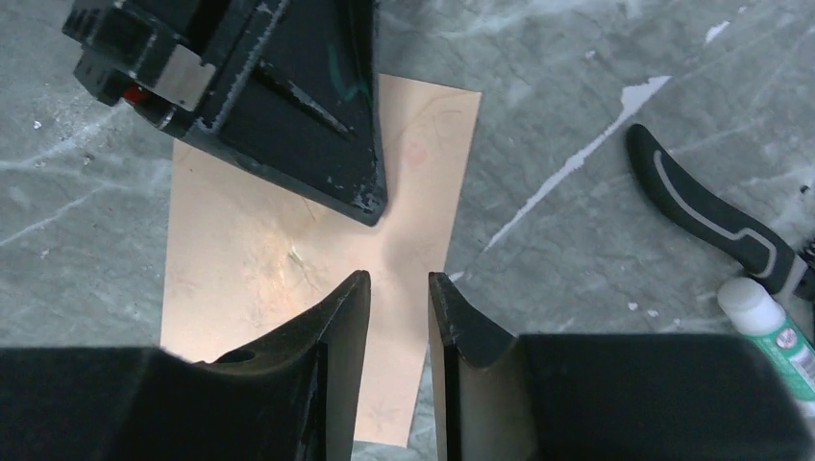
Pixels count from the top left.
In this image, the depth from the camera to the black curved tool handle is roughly 16.7 centimeters.
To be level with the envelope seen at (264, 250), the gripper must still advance 2.1 centimeters.
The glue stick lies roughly 15.6 centimeters from the fingertips.
